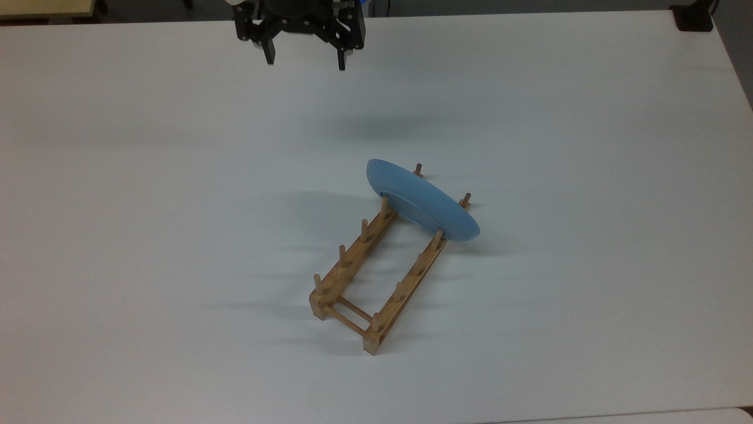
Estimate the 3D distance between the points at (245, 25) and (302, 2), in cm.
10.3
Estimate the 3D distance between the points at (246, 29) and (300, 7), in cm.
10.3
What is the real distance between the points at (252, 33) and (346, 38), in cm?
11.3
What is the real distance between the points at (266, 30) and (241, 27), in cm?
3.2
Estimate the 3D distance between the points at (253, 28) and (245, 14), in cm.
3.8
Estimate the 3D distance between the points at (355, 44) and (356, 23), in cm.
3.5
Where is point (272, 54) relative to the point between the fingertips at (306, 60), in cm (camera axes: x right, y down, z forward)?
-4.3, -0.6, -0.8
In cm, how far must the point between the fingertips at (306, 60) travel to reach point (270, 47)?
4.7
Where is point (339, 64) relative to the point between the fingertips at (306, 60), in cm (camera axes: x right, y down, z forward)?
4.5, 0.9, -1.7
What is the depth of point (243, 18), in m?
0.60
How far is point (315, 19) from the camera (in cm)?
59.4
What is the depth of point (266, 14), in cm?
59.4
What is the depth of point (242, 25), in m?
0.61
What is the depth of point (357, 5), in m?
0.59
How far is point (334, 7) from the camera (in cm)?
58.5
